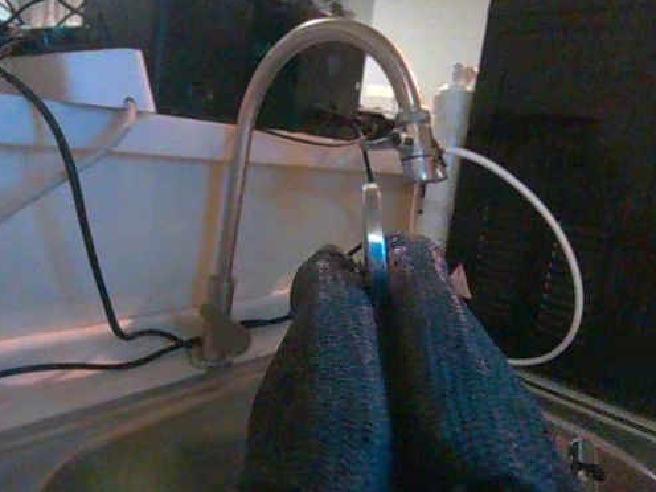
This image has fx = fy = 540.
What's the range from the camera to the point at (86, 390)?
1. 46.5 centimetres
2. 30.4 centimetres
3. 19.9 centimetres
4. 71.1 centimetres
1.

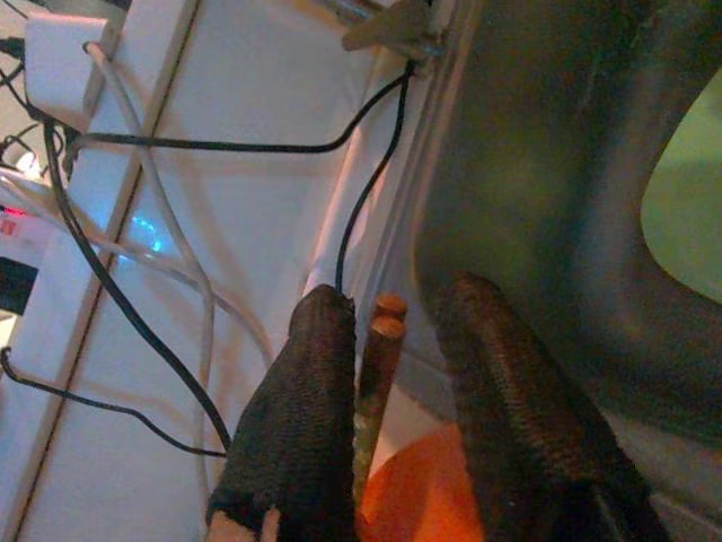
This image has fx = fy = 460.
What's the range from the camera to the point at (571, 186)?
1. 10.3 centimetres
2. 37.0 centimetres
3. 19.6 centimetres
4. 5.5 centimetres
2.

